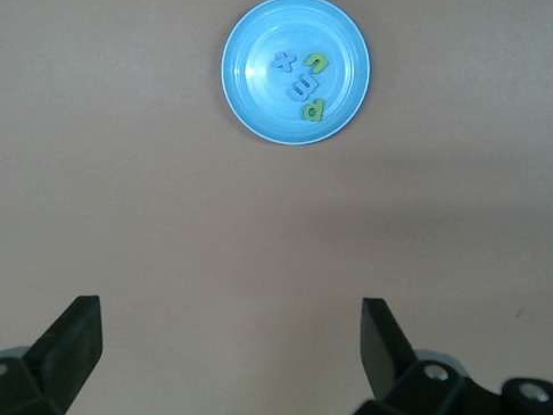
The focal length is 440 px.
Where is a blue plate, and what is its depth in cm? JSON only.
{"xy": [296, 55], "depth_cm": 60.9}
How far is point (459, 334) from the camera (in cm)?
65.5
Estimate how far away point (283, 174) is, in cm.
63.6
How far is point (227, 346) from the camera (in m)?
0.670
